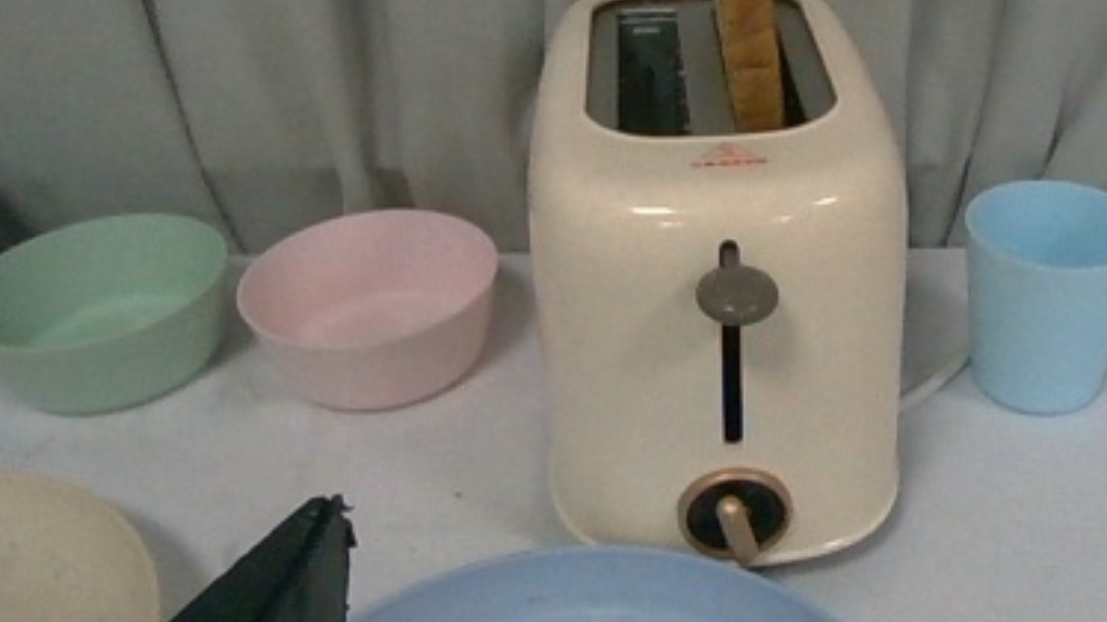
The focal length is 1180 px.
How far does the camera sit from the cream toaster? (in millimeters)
364 millimetres
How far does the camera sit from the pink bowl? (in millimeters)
592 millimetres
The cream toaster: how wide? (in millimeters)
121 millimetres
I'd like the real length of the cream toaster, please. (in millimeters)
199 millimetres
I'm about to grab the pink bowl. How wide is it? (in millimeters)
112 millimetres
